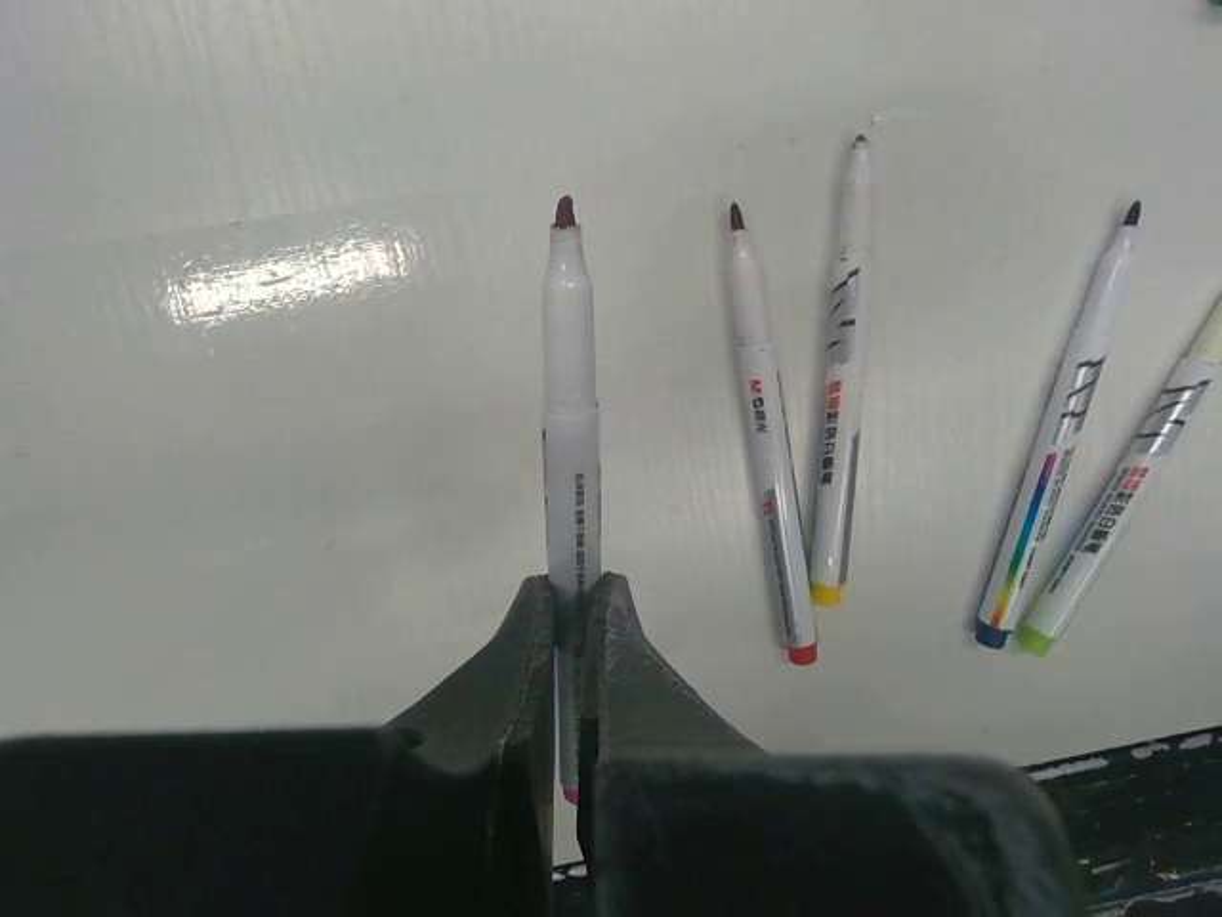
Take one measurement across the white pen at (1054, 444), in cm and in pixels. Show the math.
Physical span: about 13.5 cm
Edge pixels: (988, 647), (1135, 203)
Apparent span = sqrt((1135 - 988)^2 + (647 - 203)^2) = 468 px
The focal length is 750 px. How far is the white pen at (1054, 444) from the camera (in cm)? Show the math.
Distance = focal length * physical span / apparent span = 750 * 13.5 / 468 = 21.6 cm
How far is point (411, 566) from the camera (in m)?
0.213
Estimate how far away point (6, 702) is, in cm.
21.3
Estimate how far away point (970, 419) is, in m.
0.217
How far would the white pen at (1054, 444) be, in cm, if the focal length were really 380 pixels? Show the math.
Distance = focal length * physical span / apparent span = 380 * 13.5 / 468 = 11.0 cm
